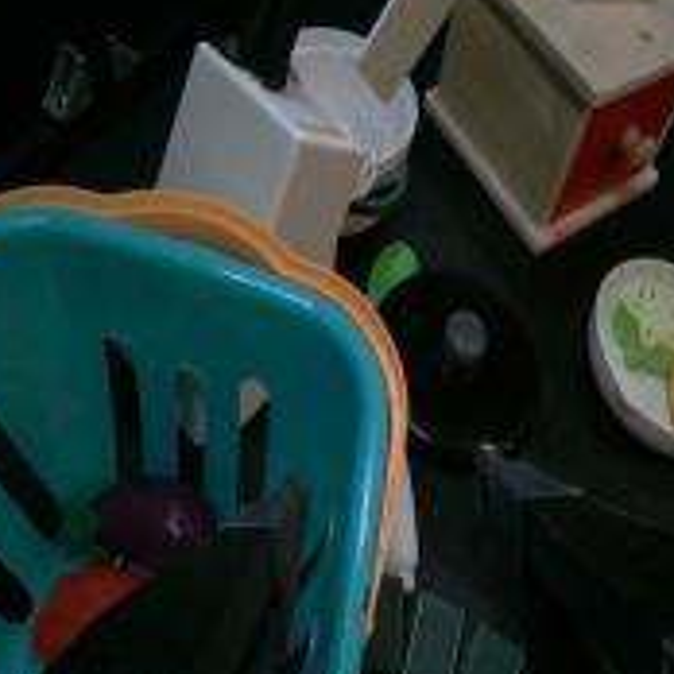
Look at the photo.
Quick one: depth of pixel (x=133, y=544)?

~30.6 centimeters

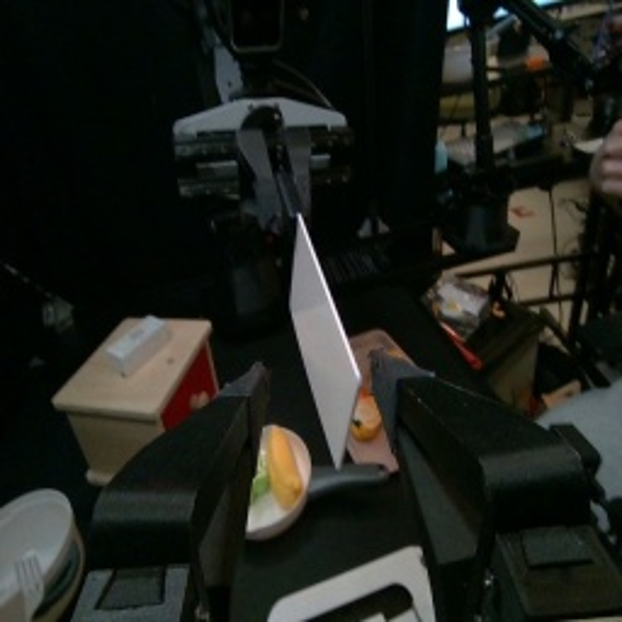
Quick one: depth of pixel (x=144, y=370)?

~49.1 centimeters

